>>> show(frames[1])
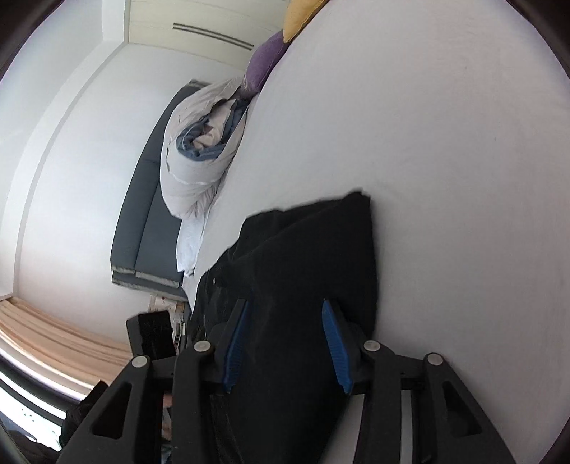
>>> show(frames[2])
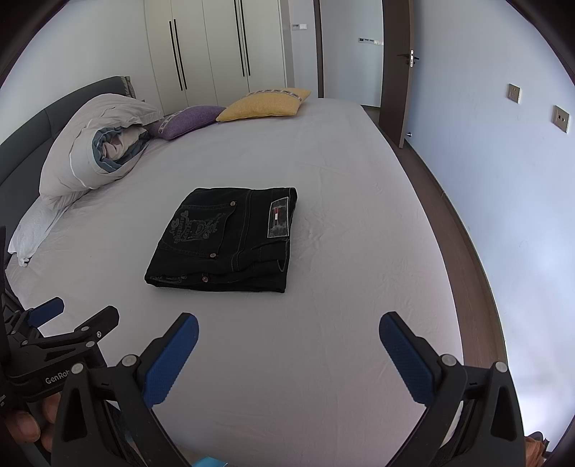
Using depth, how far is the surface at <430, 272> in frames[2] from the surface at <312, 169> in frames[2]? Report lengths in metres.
0.38 m
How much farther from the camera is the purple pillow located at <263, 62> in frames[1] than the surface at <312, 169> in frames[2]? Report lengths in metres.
0.25 m
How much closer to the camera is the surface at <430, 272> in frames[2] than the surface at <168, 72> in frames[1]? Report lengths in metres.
1.39 m
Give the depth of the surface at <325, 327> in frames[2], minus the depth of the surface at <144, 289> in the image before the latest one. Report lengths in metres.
-1.19 m
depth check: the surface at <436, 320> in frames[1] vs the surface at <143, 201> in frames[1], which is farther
the surface at <143, 201> in frames[1]
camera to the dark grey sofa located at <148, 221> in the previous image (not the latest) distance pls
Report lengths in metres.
1.50 m
